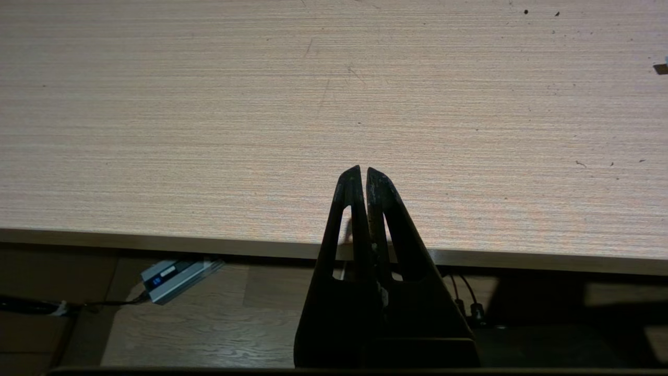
- What distance separates pixel column 409, row 132 from pixel column 392, row 81?
Options: 1.0 in | 2.1 in | 8.5 in | 4.2 in
- 2.1 in
- Which sits further from the lens, pixel column 251, row 183 or pixel column 94, row 21?
Options: pixel column 94, row 21 | pixel column 251, row 183
- pixel column 94, row 21
- dist pixel column 94, row 21 to pixel column 251, row 183?
Options: 10.4 in | 6.4 in
- 10.4 in
- What is the depth value of pixel column 392, row 81?
Options: 10.9 in | 7.0 in
- 10.9 in
